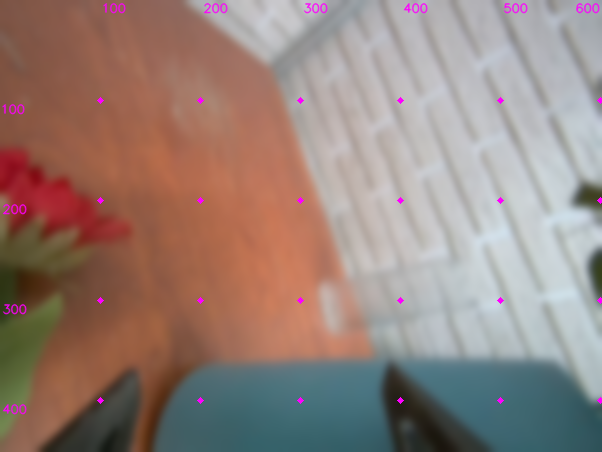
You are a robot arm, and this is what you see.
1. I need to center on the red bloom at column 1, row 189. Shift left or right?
left
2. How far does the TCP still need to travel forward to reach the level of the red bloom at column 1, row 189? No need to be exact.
approximately 42 mm
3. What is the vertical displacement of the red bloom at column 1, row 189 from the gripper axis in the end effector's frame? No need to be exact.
56 mm up
